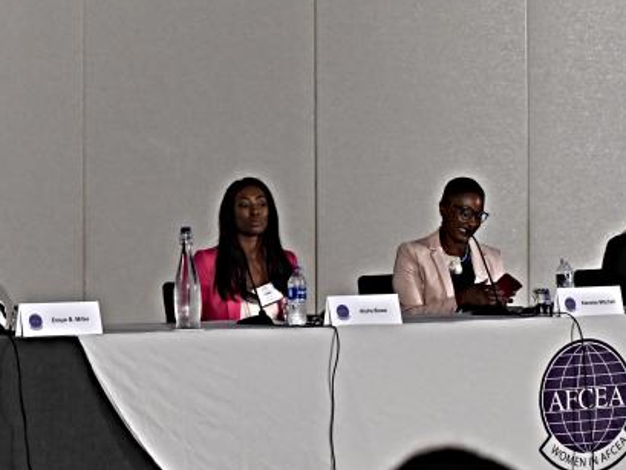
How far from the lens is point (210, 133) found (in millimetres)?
6922

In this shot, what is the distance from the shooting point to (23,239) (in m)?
6.61

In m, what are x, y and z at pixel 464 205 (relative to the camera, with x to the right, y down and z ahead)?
(0.45, -0.09, 5.33)

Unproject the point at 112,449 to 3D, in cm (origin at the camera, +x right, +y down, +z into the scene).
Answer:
(-46, 50, 414)

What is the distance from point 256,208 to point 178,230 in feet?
5.43

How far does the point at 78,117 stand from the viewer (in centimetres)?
667

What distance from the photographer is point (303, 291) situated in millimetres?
4425

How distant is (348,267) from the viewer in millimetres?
7222

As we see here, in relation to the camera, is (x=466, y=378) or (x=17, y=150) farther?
(x=17, y=150)

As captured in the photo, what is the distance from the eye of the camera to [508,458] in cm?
457

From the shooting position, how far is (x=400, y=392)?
441 centimetres

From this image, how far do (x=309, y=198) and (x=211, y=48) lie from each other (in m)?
0.72

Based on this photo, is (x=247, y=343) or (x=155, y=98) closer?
(x=247, y=343)

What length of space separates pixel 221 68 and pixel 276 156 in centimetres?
42

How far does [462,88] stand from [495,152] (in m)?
0.31

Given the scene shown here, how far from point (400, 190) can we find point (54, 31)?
159 cm

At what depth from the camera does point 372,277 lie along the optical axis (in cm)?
525

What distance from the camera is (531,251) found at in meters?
7.59

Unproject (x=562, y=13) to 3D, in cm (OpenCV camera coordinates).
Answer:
(107, -95, 766)

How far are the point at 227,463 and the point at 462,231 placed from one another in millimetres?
1397

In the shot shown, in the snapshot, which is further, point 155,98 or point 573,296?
point 155,98
